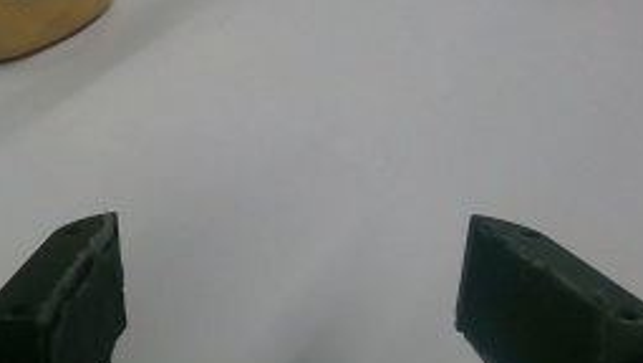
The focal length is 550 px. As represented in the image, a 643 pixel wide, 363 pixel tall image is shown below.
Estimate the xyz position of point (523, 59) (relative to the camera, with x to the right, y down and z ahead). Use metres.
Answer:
(0.090, -0.055, 0.267)

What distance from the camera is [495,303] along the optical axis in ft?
0.307

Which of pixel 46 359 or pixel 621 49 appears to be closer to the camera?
pixel 46 359

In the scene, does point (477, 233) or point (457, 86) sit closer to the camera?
point (477, 233)

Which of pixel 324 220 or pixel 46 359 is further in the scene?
pixel 324 220

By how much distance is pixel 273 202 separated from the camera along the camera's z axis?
19.7cm

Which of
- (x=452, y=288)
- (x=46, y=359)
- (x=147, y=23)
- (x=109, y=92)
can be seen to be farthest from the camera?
(x=147, y=23)

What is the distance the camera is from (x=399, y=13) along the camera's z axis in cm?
27.4

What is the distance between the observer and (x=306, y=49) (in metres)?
0.249

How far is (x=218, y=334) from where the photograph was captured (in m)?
0.165

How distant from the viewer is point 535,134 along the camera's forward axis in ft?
0.786

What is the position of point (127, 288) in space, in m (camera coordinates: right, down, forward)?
(-0.063, 0.034, 0.168)

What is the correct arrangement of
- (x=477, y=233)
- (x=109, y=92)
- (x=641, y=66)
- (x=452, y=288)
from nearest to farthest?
(x=477, y=233)
(x=452, y=288)
(x=109, y=92)
(x=641, y=66)

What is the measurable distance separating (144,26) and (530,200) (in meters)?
0.177

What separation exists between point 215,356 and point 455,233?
0.315 ft

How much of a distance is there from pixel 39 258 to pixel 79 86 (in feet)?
0.511

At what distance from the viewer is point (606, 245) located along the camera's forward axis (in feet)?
0.693

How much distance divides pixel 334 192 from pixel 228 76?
71 mm

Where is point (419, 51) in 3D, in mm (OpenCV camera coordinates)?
(43, -58, 260)

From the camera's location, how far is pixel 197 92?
0.734 ft

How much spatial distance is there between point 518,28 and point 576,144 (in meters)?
0.072

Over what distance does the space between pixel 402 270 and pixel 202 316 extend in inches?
2.71

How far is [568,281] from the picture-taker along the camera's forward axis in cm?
8.1
